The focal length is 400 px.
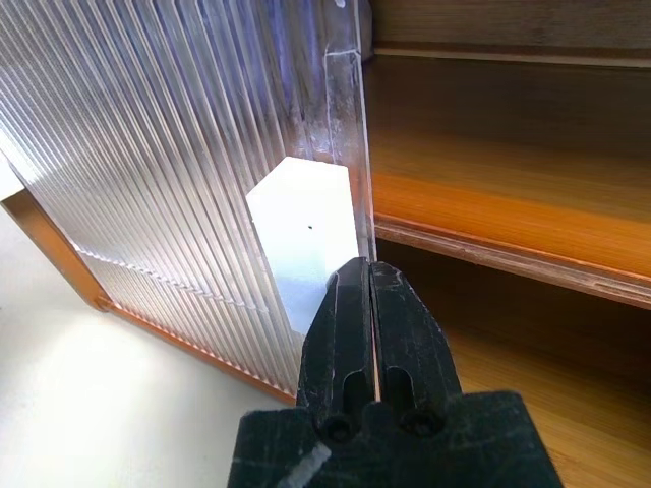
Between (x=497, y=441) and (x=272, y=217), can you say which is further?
(x=272, y=217)

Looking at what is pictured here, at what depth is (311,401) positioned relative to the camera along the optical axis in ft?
0.229

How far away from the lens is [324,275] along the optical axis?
0.105 metres

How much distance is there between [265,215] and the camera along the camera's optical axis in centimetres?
10.9

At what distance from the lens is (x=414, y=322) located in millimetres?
81

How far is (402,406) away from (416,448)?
0.044 feet

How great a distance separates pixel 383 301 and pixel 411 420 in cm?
3.1

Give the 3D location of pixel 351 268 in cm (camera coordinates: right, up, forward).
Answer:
(0.8, -0.6, 10.9)

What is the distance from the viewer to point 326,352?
7.7cm

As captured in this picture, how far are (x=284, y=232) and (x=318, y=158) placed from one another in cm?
2.2

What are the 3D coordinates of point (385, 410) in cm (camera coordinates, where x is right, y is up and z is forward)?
(1.0, -2.6, 6.2)

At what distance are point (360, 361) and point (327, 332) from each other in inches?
0.40

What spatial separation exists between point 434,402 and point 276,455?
0.086 feet

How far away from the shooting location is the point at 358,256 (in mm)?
119

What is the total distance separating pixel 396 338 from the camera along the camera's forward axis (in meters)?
0.077

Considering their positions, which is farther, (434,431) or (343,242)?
(343,242)

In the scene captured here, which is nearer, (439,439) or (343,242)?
(439,439)

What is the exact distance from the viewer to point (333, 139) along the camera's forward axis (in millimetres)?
105

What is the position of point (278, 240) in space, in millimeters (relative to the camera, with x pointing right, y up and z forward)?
(-11, 1, 109)

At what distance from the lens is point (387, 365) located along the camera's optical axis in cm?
7.2
